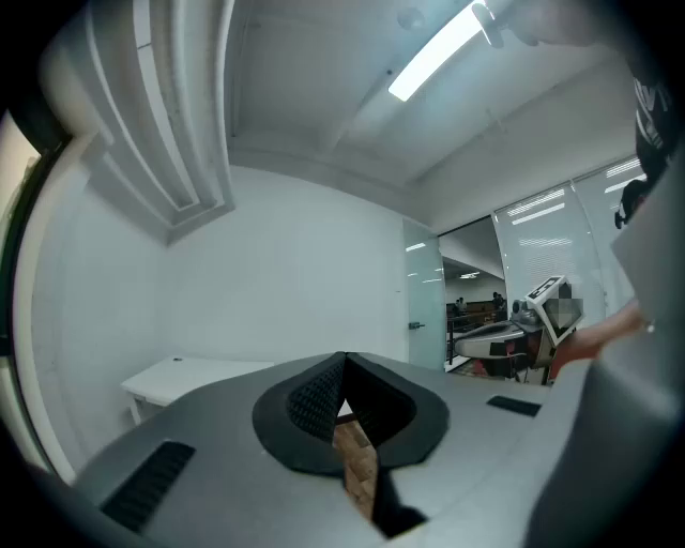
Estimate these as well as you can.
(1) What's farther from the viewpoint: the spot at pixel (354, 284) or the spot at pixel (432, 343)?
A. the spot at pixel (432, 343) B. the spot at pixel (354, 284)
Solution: A
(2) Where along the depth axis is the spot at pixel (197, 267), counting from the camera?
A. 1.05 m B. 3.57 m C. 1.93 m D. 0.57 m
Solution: A
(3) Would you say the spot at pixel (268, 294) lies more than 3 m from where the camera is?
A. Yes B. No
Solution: B
